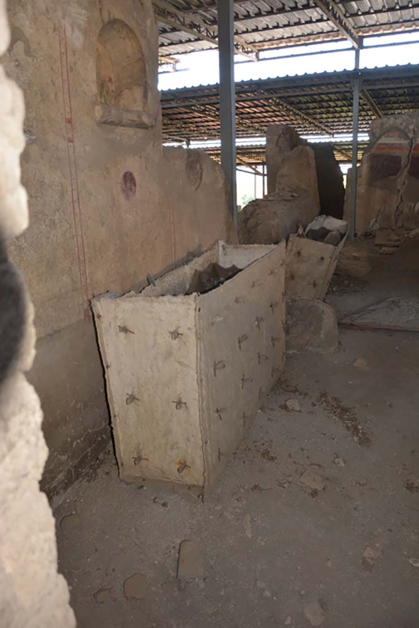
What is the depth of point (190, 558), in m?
2.990
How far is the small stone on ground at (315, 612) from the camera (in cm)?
268.0
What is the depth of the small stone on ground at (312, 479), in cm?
363.7
